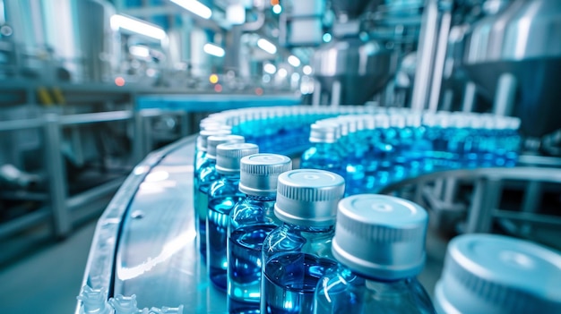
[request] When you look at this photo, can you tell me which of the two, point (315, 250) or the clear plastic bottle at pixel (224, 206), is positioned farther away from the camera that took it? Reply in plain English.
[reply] The clear plastic bottle at pixel (224, 206) lies farther out.
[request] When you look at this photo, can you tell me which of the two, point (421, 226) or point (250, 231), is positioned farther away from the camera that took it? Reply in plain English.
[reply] Point (250, 231) lies farther out.
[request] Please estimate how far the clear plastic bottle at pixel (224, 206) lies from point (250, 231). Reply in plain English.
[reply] 0.040 m or so.
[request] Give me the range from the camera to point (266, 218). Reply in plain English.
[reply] Point (266, 218) sits about 0.248 m away.
